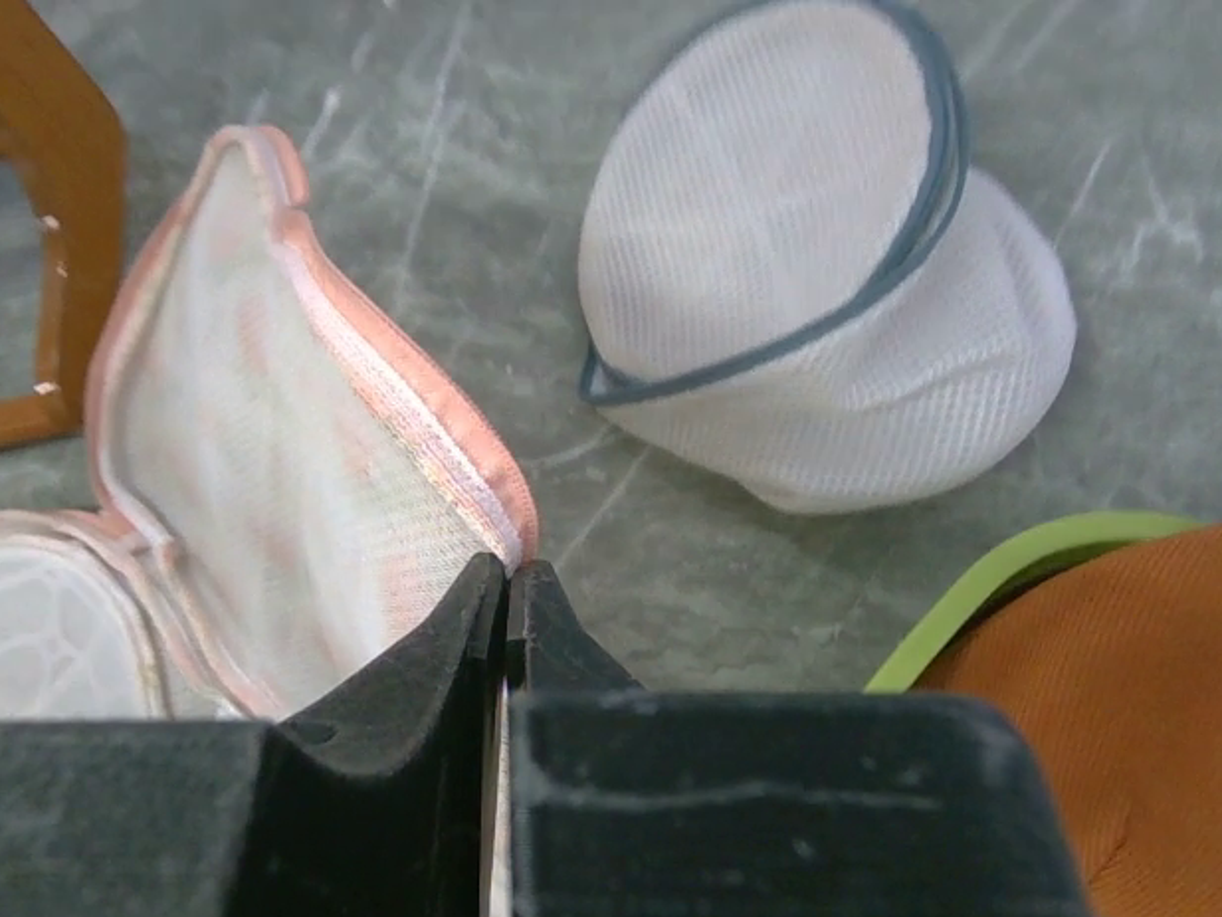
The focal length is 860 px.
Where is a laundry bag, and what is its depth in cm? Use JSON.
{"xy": [824, 286], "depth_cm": 28.6}
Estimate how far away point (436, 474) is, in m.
0.15
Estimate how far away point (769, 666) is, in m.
0.32
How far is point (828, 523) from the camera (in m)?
0.33
